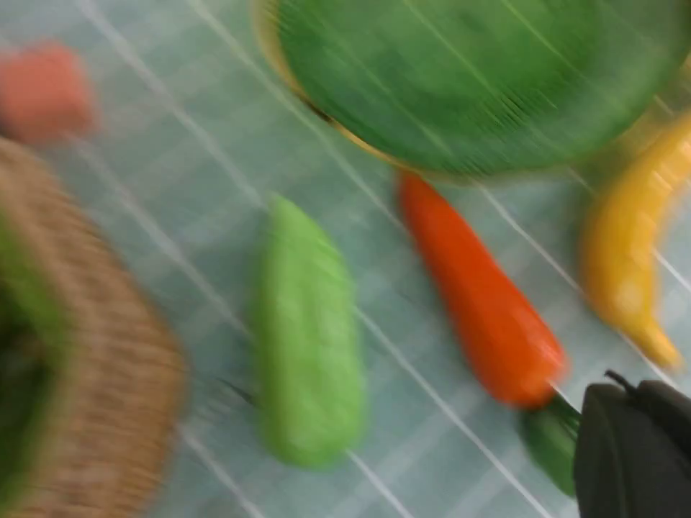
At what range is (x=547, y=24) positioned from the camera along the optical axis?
379 millimetres

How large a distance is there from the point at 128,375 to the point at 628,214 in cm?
24.7

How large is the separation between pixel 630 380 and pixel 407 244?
134 millimetres

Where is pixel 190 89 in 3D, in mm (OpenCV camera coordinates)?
(-83, -91, 354)

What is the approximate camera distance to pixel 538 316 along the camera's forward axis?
0.980 feet

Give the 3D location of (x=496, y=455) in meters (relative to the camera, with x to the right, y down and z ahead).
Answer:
(0.074, 0.097, 0.317)

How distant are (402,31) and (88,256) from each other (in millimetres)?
240

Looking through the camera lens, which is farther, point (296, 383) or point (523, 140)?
point (523, 140)

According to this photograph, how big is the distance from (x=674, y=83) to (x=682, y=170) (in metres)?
0.06

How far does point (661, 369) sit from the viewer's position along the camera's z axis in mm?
326

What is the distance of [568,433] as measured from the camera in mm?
282

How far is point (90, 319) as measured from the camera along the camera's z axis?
0.19 metres

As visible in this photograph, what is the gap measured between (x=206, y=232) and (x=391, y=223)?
0.10 metres

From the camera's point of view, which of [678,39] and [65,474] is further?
[678,39]

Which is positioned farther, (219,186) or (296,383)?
(219,186)

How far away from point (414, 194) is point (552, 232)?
0.277 feet

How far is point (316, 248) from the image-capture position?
0.927 feet

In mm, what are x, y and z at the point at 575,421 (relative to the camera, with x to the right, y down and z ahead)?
(103, 72, 286)

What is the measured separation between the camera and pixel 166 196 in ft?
1.11

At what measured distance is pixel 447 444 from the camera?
0.32 meters

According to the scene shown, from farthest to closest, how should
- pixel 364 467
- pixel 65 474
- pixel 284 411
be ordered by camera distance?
1. pixel 364 467
2. pixel 284 411
3. pixel 65 474

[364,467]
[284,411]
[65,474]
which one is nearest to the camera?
[65,474]

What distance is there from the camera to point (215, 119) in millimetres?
351
